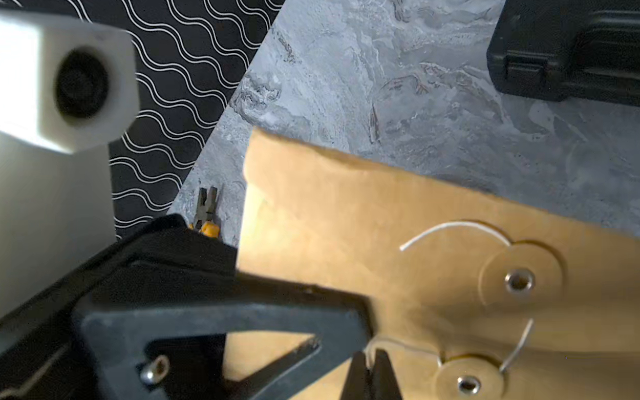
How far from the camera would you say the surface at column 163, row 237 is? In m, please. 0.136 m
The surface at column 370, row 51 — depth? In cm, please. 46.0 cm
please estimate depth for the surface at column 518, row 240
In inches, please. 3.6 in
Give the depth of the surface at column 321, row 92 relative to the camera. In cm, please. 49.4 cm
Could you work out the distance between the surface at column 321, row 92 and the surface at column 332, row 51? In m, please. 0.063 m
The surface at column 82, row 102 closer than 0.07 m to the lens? No
